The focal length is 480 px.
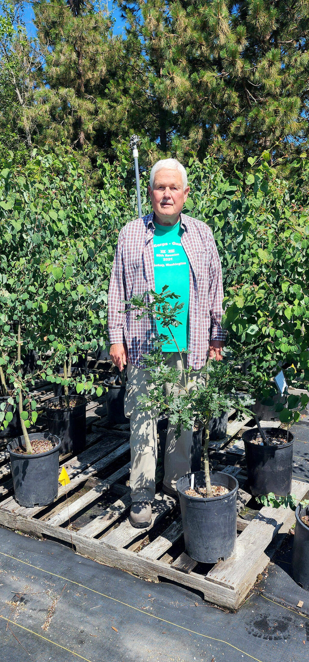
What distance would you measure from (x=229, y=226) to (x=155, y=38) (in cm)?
683

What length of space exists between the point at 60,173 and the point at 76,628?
3833mm

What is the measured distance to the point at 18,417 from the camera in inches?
147

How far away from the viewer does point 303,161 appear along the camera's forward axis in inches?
208

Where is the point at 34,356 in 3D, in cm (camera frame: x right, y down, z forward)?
(-129, 27, 520)

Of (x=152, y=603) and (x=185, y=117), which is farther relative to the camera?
(x=185, y=117)

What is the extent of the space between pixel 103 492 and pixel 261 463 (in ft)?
2.94

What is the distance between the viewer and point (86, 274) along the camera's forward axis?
305cm

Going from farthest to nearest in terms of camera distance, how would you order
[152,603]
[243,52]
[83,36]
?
[83,36] → [243,52] → [152,603]

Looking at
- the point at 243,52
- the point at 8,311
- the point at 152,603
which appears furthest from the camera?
the point at 243,52

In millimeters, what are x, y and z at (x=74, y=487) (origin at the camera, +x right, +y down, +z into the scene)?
(-460, 901, 2804)

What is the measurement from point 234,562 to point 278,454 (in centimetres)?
70

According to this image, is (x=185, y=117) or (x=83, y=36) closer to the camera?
(x=185, y=117)

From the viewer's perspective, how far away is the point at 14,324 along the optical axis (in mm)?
2888

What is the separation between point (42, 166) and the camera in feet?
13.3

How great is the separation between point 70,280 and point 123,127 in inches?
314

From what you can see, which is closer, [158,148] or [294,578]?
[294,578]

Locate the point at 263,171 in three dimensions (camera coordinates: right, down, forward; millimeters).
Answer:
(572, -830, 2523)

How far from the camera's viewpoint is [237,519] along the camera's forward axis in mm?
2492

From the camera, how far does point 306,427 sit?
12.3 feet

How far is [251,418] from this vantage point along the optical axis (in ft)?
12.6

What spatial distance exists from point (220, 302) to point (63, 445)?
158 cm

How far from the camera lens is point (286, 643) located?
68.0 inches
